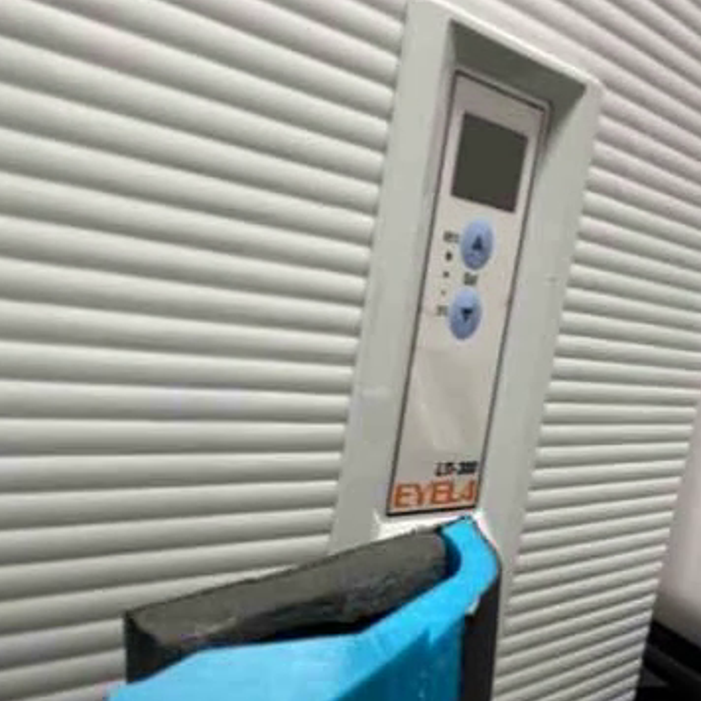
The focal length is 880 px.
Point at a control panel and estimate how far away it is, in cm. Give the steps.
Pixel: (473, 298)
Endpoints: (429, 511), (502, 90)
Span in the image = sqrt((502 - 429)^2 + (511 - 90)^2) = 427 px
Real span ≈ 11.5 cm
Depth = focal length * real span / span in the image = 880 * 11.5 / 427 = 23.7 cm
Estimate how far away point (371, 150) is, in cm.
20.9
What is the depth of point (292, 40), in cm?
18.8
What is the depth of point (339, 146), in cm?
20.3
